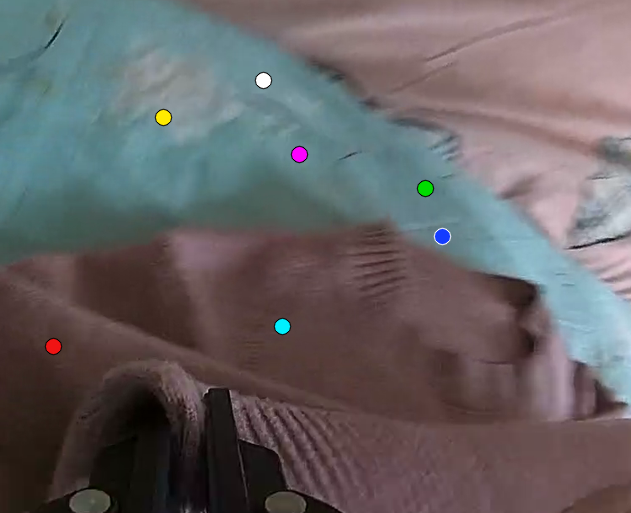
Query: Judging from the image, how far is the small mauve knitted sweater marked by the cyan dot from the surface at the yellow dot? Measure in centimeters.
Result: Best guess: 12.2 cm.
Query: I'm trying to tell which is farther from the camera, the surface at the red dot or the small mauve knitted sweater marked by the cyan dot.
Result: The small mauve knitted sweater marked by the cyan dot is further away.
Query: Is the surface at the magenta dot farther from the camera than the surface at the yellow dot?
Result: yes
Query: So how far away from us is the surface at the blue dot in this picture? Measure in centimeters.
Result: Somewhere near 36.7 cm.
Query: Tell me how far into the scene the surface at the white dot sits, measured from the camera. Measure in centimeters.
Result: 32.3 cm, roughly.
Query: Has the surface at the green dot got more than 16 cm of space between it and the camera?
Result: yes
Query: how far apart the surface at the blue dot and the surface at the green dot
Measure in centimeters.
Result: That's roughly 4.1 cm.
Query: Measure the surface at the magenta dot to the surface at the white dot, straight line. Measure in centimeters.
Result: About 6.1 cm.
